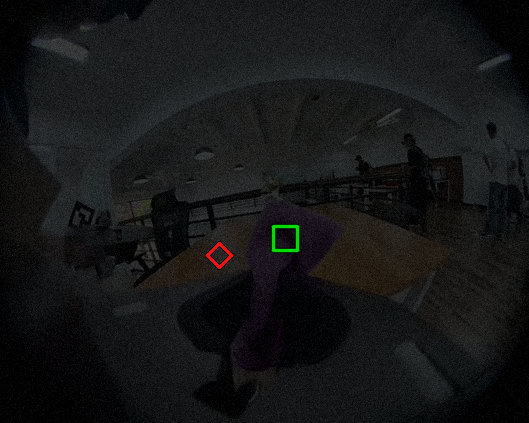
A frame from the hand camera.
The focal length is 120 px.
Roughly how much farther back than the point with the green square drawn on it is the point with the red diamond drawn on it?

350 mm

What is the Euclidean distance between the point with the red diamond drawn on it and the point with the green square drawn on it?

430 mm

